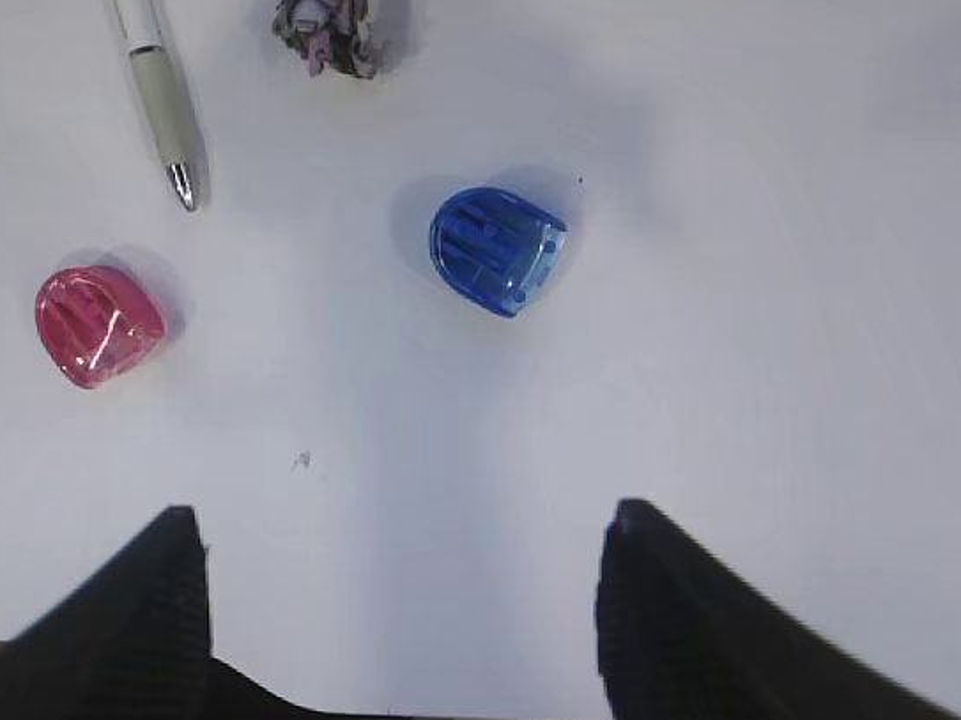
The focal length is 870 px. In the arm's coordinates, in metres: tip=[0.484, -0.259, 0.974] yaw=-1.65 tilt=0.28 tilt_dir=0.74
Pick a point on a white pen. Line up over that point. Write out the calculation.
White pen: pixel (156, 78)
Where the gripper would land: (492, 306)
Gap right in the picture ≈ -0.115 m
Gap up in the picture ≈ 0.071 m
Picture right, in the arm's axes = (cos(yaw), sin(yaw)) = (cos(-1.65), sin(-1.65)) = (-0.079, -0.997)
Picture up, in the arm's axes = (-sin(yaw), cos(yaw)) = (0.997, -0.079)
Move = gap right · picture right + gap up · picture up = -0.115 · (-0.079, -0.997) + 0.071 · (0.997, -0.079) = (0.080, 0.109) m
Goal = tip + move = (0.484, -0.259) + (0.080, 0.109) = (0.564, -0.150) m
Distance to move = √(0.080² + 0.109²) = 0.135 m
Lined up before the move (within 0.02 m)? 0.135 ≥ 0.02, so no
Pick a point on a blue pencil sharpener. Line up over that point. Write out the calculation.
Blue pencil sharpener: pixel (494, 245)
Where the gripper would land: (492, 306)
Gap right in the picture ≈ 0.000 m
Gap up in the picture ≈ 0.019 m
Picture right, in the arm's axes = (cos(yaw), sin(yaw)) = (cos(-1.65), sin(-1.65)) = (-0.079, -0.997)
Picture up, in the arm's axes = (-sin(yaw), cos(yaw)) = (0.997, -0.079)
Move = gap right · picture right + gap up · picture up = 0.000 · (-0.079, -0.997) + 0.019 · (0.997, -0.079) = (0.019, -0.002) m
Goal = tip + move = (0.484, -0.259) + (0.019, -0.002) = (0.503, -0.261) m
Distance to move = √(0.019² + (-0.002)²) = 0.019 m
Lined up before the move (within 0.02 m)? 0.019 < 0.02, so yes
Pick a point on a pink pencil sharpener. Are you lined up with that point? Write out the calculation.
Pink pencil sharpener: pixel (101, 324)
Where the gripper would land: (492, 306)
Gap right in the picture ≈ -0.135 m
Gap up in the picture ≈ -0.011 m
Picture right, in the arm's axes = (cos(yaw), sin(yaw)) = (cos(-1.65), sin(-1.65)) = (-0.079, -0.997)
Picture up, in the arm's axes = (-sin(yaw), cos(yaw)) = (0.997, -0.079)
Move = gap right · picture right + gap up · picture up = -0.135 · (-0.079, -0.997) + (-0.011) · (0.997, -0.079) = (0.000, 0.135) m
Goal = tip + move = (0.484, -0.259) + (0.000, 0.135) = (0.484, -0.124) m
Distance to move = √(0.000² + 0.135²) = 0.135 m
Lined up (within 0.02 m)? 0.135 ≥ 0.02, so no
